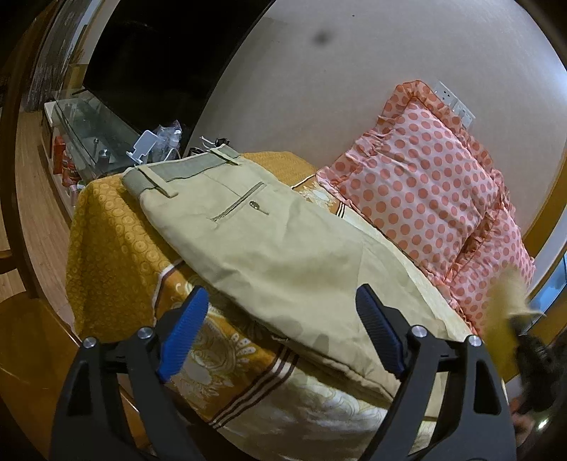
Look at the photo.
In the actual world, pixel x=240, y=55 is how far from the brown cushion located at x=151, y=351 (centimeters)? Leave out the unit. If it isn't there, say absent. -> absent
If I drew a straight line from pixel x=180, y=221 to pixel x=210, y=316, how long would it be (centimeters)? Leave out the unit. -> 7.4
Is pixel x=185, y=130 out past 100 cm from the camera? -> no
